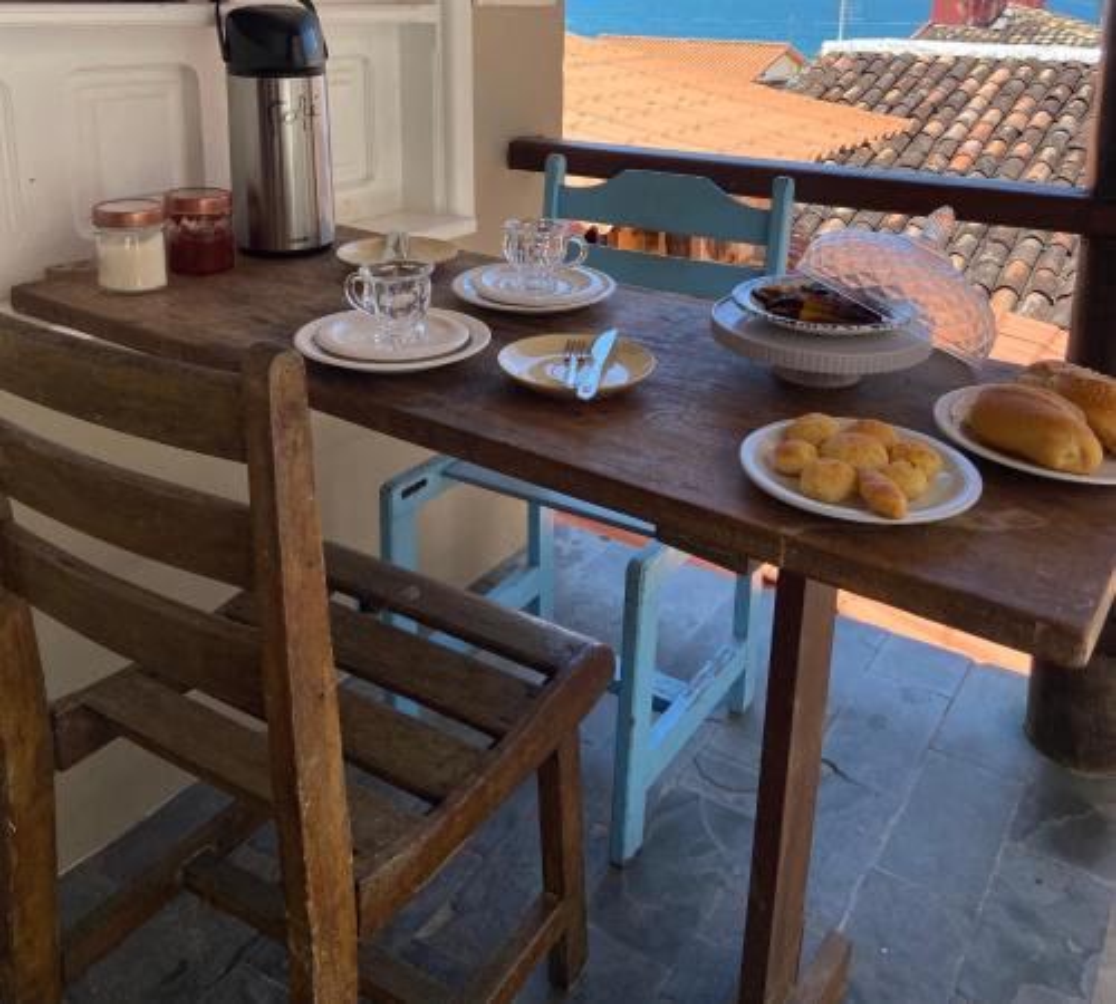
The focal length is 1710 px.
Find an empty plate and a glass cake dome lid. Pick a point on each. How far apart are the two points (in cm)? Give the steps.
Empty plate: at (393, 367), depth: about 201.2 cm
Glass cake dome lid: at (909, 282), depth: about 210.3 cm
Offset in the image plane: about 63.3 cm
Depth offset = 210.3 - 201.2 = 9.1 cm
Total distance = sqrt(offset in the image plane^2 + depth offset^2) = sqrt(63.3^2 + 9.1^2) = 64.0 cm
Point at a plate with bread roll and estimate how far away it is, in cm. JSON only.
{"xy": [860, 469], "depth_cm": 173.4}
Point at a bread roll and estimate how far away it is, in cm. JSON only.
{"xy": [1034, 427], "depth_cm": 180.1}
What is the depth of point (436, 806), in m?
1.892
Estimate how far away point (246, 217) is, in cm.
249.6
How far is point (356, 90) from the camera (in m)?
2.887
